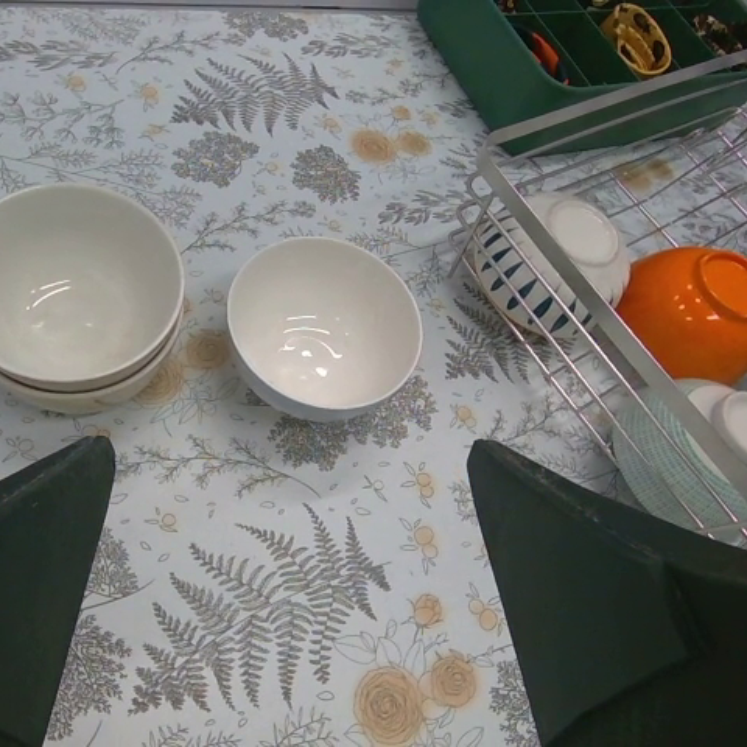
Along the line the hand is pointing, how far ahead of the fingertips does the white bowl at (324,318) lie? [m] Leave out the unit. 0.208
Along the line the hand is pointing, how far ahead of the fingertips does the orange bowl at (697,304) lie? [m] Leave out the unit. 0.224
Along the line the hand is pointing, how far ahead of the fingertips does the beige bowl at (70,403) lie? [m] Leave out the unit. 0.109
